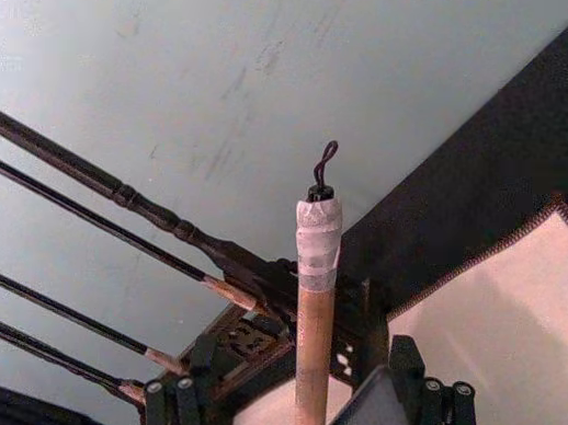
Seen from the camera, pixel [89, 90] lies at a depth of 41.6 centimeters.
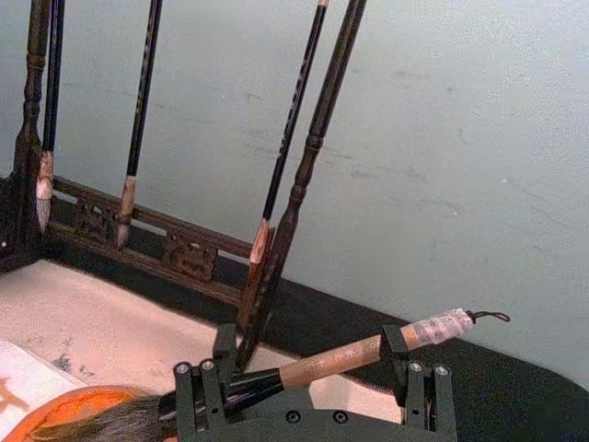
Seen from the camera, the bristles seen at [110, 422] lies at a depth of 20.6 centimeters.
